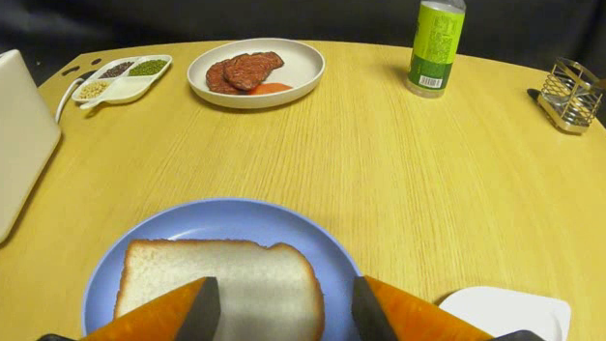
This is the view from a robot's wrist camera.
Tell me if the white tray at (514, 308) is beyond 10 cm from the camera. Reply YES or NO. YES
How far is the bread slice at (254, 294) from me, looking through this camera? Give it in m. 0.174
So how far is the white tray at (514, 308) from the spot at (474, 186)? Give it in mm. 155
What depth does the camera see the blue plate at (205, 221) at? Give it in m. 0.241
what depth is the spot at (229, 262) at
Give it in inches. 7.4
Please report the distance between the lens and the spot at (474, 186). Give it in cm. 30.0
